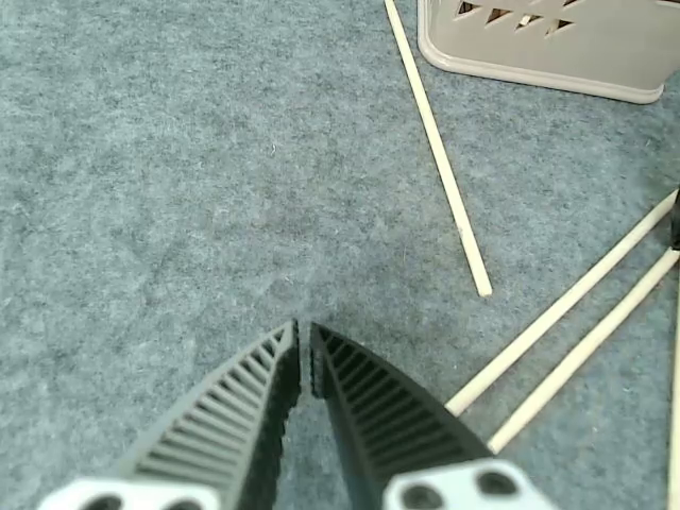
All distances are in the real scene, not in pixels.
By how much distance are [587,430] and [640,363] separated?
3.5 centimetres

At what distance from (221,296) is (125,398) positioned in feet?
0.140

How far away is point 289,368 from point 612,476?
0.405 ft

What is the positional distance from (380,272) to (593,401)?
0.087m

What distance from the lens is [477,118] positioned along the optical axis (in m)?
0.210

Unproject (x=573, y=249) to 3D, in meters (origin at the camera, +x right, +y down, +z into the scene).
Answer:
(0.097, -0.001, 0.193)

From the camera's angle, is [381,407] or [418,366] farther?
[418,366]

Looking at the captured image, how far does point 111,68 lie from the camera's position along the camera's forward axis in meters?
0.202

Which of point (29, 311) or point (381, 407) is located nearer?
point (381, 407)

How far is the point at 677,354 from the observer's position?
0.183 metres

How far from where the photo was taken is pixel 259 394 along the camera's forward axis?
10.5 cm

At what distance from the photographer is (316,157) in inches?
7.66

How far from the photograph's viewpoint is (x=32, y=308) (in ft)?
0.510

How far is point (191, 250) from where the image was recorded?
0.171 meters

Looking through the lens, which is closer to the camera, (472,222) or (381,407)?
(381,407)

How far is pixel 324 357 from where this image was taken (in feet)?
0.402

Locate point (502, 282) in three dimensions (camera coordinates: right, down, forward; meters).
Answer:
(0.065, 0.012, 0.182)
